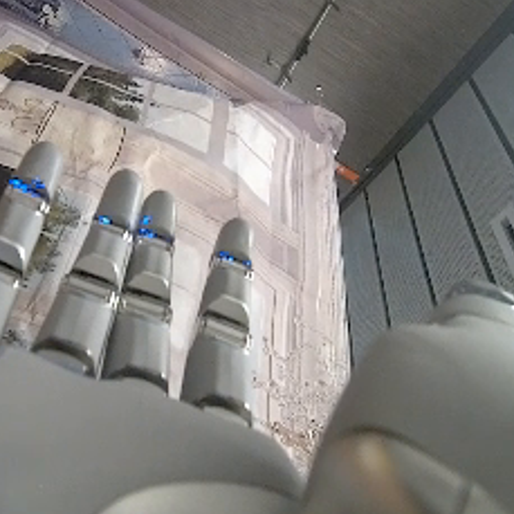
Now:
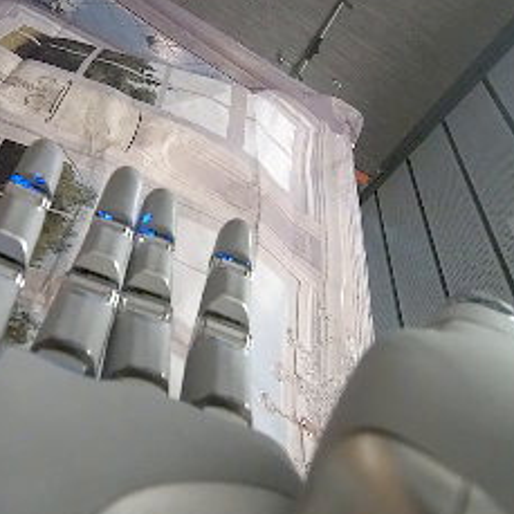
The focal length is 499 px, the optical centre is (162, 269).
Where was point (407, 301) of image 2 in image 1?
[396, 302]
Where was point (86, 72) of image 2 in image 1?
[72, 92]
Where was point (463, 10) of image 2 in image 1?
[449, 11]
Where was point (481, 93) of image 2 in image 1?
[467, 93]
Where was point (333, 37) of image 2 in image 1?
[321, 38]
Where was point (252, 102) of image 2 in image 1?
[234, 115]
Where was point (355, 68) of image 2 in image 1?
[343, 68]
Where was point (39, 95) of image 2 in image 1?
[26, 117]
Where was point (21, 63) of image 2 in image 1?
[9, 85]
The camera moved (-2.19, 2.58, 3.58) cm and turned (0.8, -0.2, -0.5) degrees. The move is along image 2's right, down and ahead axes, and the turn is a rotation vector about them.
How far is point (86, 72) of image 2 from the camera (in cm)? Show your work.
Match in image 1: (72, 92)
Lens distortion: small, but non-square pixels can throw off triangulation
Estimated depth: about 74.5 cm
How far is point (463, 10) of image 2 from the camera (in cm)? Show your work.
Match in image 1: (449, 11)
Lens distortion: small, but non-square pixels can throw off triangulation
Estimated depth: about 185.9 cm
